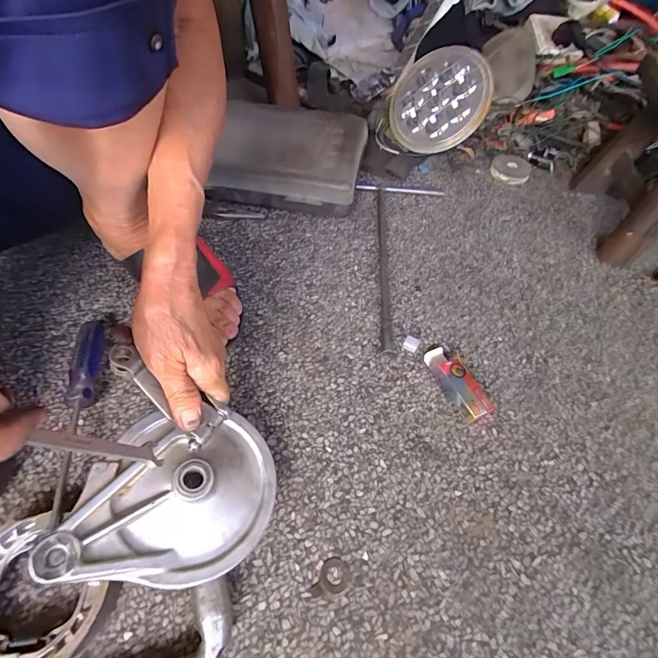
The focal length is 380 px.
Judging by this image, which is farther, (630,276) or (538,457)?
(630,276)

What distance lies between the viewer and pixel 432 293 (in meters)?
0.484

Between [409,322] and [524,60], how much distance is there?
58.7cm

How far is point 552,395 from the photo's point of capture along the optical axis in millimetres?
416

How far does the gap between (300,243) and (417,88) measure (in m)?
0.352

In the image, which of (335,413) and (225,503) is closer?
(225,503)

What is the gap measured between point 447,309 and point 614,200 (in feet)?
1.317

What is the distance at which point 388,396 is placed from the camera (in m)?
0.400

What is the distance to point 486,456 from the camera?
14.71 inches

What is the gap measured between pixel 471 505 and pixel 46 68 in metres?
0.421

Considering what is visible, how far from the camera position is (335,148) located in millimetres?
539

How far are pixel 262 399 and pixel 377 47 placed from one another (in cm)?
77.9

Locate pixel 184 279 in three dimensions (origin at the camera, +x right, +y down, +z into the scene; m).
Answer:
(-0.105, -0.035, 0.276)

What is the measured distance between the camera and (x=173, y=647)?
0.907 ft

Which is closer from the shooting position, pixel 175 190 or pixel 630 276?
pixel 175 190

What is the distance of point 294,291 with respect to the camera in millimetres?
472

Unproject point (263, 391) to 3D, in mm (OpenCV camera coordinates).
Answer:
(-67, 64, 393)

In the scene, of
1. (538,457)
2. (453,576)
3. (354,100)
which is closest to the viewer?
(453,576)

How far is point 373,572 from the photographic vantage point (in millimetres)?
312

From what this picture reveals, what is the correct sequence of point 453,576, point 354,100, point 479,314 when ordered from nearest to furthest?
point 453,576 → point 479,314 → point 354,100

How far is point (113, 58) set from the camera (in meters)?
0.181

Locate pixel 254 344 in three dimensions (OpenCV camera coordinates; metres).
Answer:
(-0.082, 0.017, 0.423)

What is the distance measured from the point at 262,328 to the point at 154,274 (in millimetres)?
182
